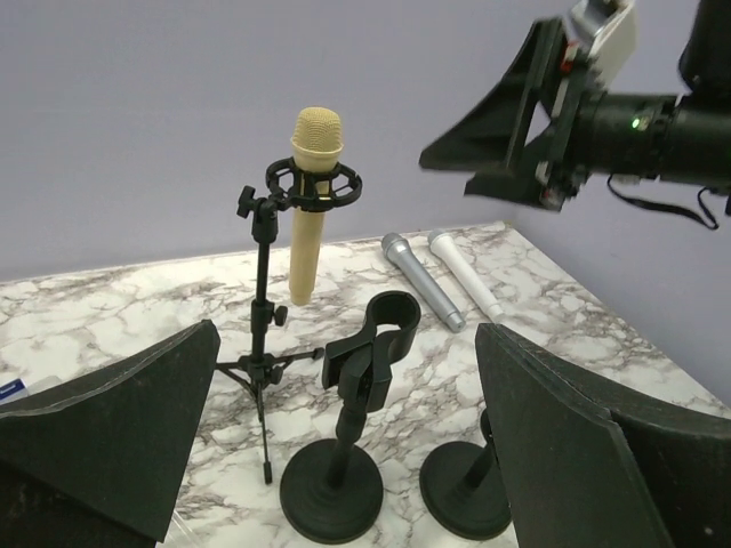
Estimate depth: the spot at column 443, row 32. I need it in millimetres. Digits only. 704
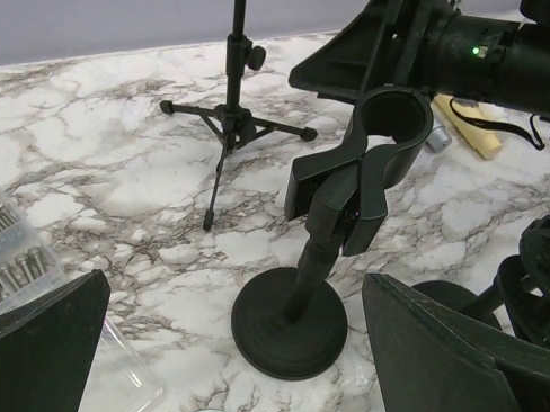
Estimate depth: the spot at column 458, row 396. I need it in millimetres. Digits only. 80
